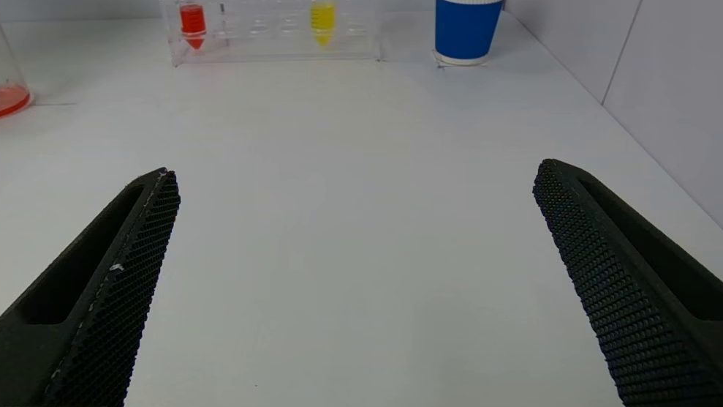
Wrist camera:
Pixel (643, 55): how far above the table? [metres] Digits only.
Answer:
0.061
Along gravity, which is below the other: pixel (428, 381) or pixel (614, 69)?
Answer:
pixel (428, 381)
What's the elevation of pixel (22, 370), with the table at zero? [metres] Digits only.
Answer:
0.156
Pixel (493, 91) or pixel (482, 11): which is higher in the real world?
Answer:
pixel (482, 11)
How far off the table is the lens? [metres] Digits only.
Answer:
0.217
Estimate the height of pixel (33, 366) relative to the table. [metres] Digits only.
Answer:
0.156
